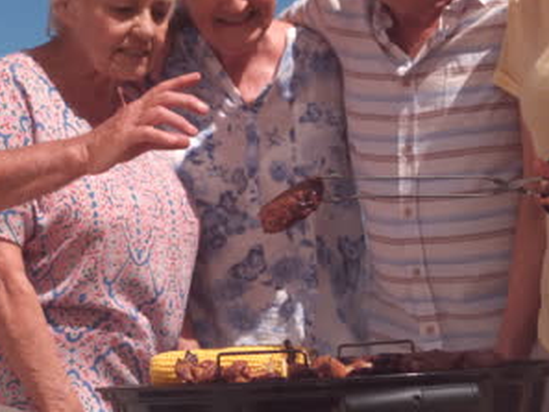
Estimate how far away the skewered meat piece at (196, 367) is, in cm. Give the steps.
Edges: (175, 367), (217, 367)
Actual size ~ 10.3 cm
Apparent size = 217 - 175 = 42 px
Focal length ~ 1150 px
Distance = focal length * actual size / apparent size = 1150 * 10.3 / 42 = 282.0 cm
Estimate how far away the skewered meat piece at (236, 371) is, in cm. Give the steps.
Edges: (220, 371), (250, 371)
Actual size ~ 7.1 cm
Apparent size = 250 - 220 = 30 px
Distance = focal length * actual size / apparent size = 1150 * 7.1 / 30 = 272.2 cm
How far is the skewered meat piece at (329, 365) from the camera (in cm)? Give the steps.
Edges: (309, 365), (350, 369)
Actual size ~ 9.4 cm
Apparent size = sqrt((350 - 309)**2 + (369 - 365)**2) = 41 px
Distance = focal length * actual size / apparent size = 1150 * 9.4 / 41 = 263.7 cm
